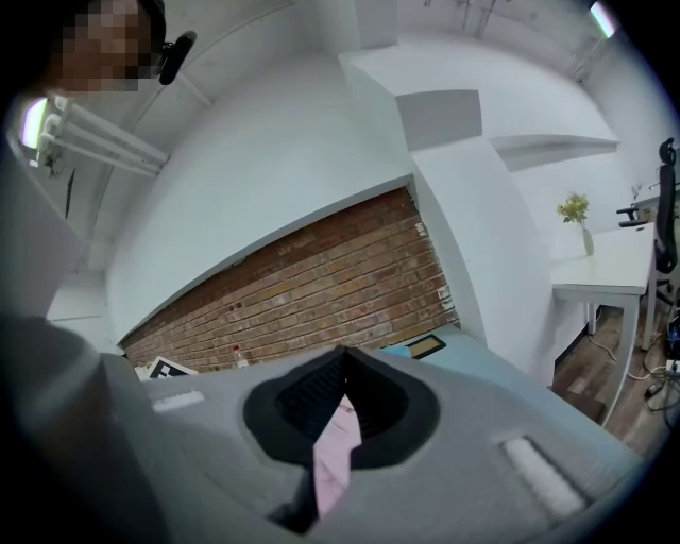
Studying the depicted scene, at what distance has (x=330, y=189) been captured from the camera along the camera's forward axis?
2.045ft

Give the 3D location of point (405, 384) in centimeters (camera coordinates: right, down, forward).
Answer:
(2.8, 5.2, 6.0)

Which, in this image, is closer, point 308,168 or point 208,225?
point 308,168

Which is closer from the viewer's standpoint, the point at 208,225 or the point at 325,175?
the point at 325,175

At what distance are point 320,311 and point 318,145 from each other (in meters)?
0.796

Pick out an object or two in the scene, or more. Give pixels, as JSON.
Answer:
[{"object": "thin pink strip", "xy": [336, 446]}]

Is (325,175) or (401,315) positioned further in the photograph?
(401,315)

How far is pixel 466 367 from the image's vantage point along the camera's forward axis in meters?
0.354

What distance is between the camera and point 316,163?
2.095 ft

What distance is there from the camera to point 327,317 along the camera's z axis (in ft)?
2.457

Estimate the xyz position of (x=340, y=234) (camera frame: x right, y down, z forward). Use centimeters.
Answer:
(-1.2, -15.8, 75.2)

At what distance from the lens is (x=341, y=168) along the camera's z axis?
62.0 cm

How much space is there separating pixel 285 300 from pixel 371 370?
2.571ft

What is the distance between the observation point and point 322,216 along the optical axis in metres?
0.697

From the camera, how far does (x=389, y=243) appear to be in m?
0.715

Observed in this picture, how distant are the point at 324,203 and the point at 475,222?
1.903 ft

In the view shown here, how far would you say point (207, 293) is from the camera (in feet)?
2.887

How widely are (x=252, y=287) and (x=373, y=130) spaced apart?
101.0cm
